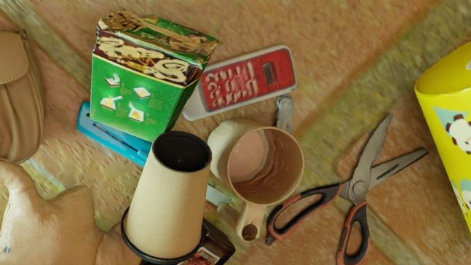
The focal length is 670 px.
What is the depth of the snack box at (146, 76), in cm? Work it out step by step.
Endpoints: (163, 19), (122, 131)
Physical size ≈ 12.5 cm
Size in the image = √((163 - 122)² + (131 - 19)²) = 119 px
Distance = focal length · physical size / size in the image = 670 · 12.5 / 119 = 70.4 cm
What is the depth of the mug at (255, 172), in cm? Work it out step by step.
Endpoints: (251, 120), (251, 242)
Physical size ≈ 13.5 cm
Size in the image = 242 - 120 = 122 px
Distance = focal length · physical size / size in the image = 670 · 13.5 / 122 = 74.1 cm
